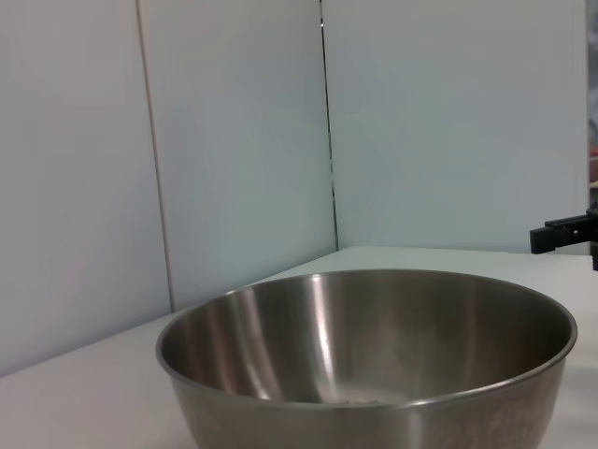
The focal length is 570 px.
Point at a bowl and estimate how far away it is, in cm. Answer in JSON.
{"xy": [368, 359], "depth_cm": 38.5}
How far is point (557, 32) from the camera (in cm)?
76.0
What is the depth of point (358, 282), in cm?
39.6
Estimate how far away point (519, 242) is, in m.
0.836
